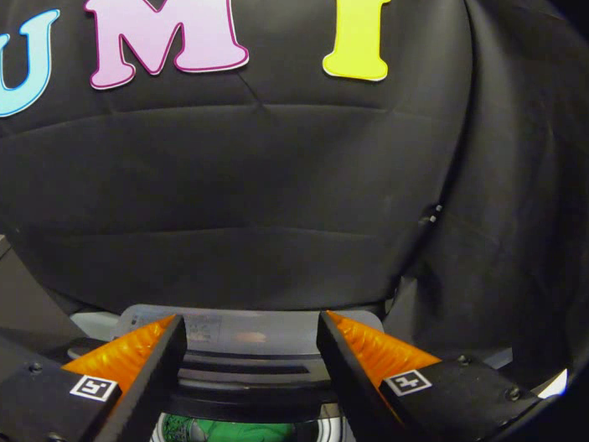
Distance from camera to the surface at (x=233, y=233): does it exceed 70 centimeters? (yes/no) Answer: no
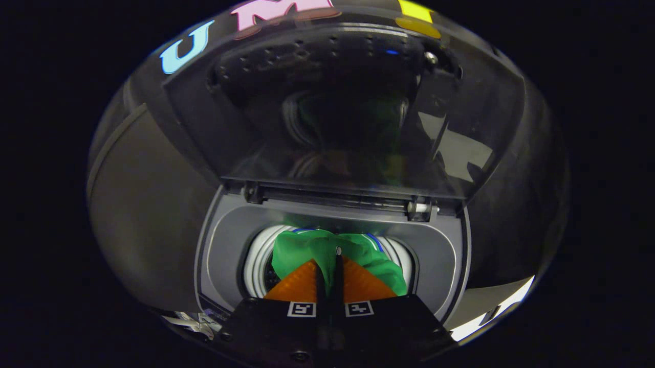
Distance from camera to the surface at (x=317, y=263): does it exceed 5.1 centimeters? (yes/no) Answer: yes
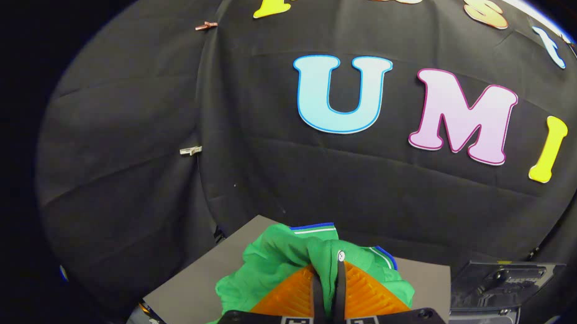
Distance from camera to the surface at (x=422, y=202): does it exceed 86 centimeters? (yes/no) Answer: no
